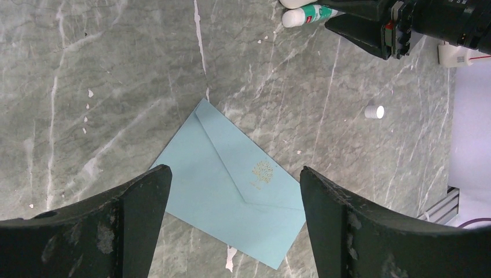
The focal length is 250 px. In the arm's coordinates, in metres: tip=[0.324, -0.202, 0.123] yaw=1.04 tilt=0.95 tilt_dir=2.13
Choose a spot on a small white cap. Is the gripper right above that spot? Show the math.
Small white cap: pixel (293, 17)
Going straight down, the gripper lands at: (177, 149)
Error right in the picture ~ 0.126 m
Error up in the picture ~ 0.145 m
Picture right, in the arm's axes = (cos(yaw), sin(yaw)) = (cos(1.04), sin(1.04)) = (0.506, 0.862)
Picture up, in the arm's axes = (-sin(yaw), cos(yaw)) = (-0.862, 0.506)
Move = error right * picture right + error up * picture up = 0.126 * (0.506, 0.862) + 0.145 * (-0.862, 0.506) = (-0.061, 0.182) m
Goal = tip + move = (0.324, -0.202) + (-0.061, 0.182) = (0.263, -0.020) m
Distance to move = sqrt((-0.061)**2 + 0.182**2) = 0.192 m
Lined up (within 0.02 m)? 0.192 >= 0.02, so no
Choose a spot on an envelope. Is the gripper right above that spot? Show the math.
Envelope: pixel (235, 196)
Going straight down, the gripper lands at: (177, 149)
Error right in the picture ~ 0.067 m
Error up in the picture ~ -0.056 m
Picture right, in the arm's axes = (cos(yaw), sin(yaw)) = (cos(1.04), sin(1.04)) = (0.506, 0.862)
Picture up, in the arm's axes = (-sin(yaw), cos(yaw)) = (-0.862, 0.506)
Move = error right * picture right + error up * picture up = 0.067 * (0.506, 0.862) + (-0.056) * (-0.862, 0.506) = (0.082, 0.029) m
Goal = tip + move = (0.324, -0.202) + (0.082, 0.029) = (0.406, -0.173) m
Distance to move = sqrt(0.082**2 + 0.029**2) = 0.087 m
Lined up (within 0.02 m)? 0.087 >= 0.02, so no
